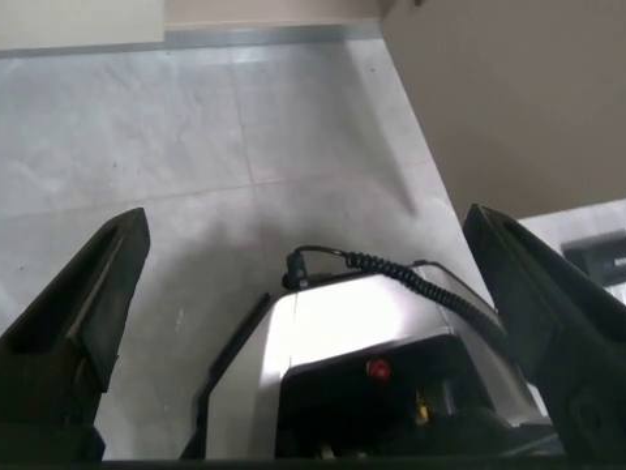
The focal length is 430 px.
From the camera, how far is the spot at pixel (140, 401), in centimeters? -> 67.6 cm.
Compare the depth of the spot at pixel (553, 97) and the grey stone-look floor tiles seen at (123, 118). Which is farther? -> The grey stone-look floor tiles seen at (123, 118).
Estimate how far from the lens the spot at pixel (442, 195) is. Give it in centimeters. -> 90.9 cm.
